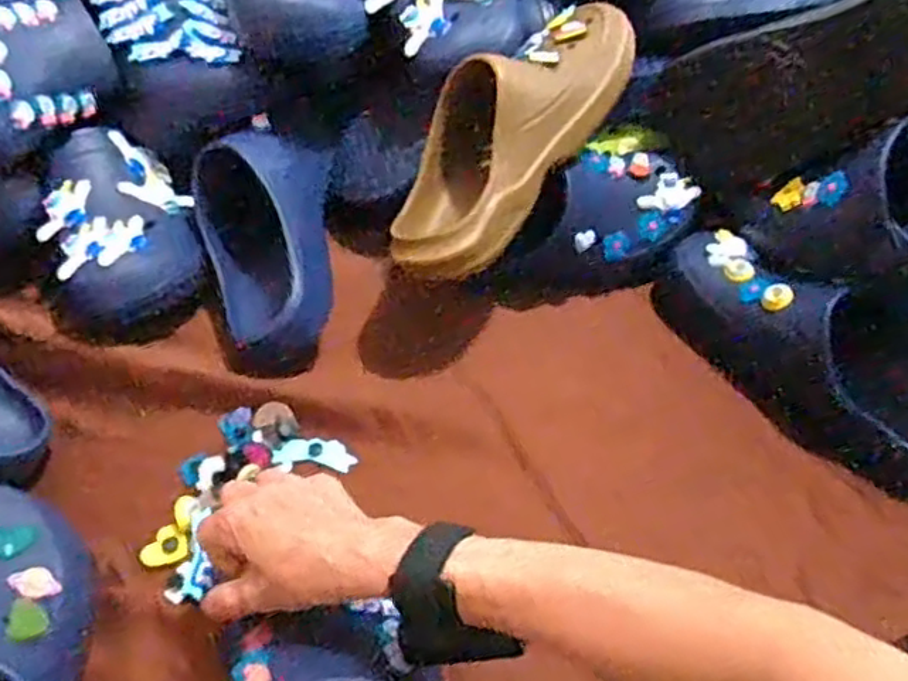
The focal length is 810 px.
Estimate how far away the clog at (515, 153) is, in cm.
63.1
